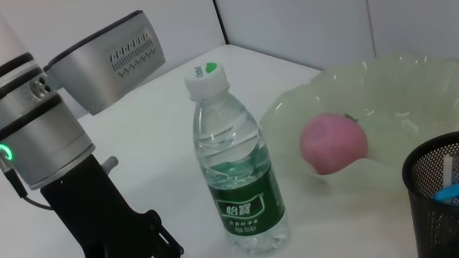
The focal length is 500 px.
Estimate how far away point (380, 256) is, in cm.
41.7
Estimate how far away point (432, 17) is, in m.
0.519
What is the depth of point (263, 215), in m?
0.437
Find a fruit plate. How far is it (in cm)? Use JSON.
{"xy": [402, 98], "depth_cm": 56.5}
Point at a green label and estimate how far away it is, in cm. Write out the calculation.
Location: (250, 209)
Edges: (220, 214), (280, 195)
Apparent span = √((280 - 220)² + (214 - 195)²) = 63 px
Physical span ≈ 5.6 cm
Distance from the camera = focal length · physical span / apparent span = 500 · 5.6 / 63 = 44.4 cm
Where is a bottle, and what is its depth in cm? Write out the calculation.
Location: (231, 152)
Edges: (201, 169), (266, 147)
Apparent span = √((266 - 201)² + (169 - 147)²) = 69 px
Physical span ≈ 5.8 cm
Distance from the camera = focal length · physical span / apparent span = 500 · 5.8 / 69 = 42.0 cm
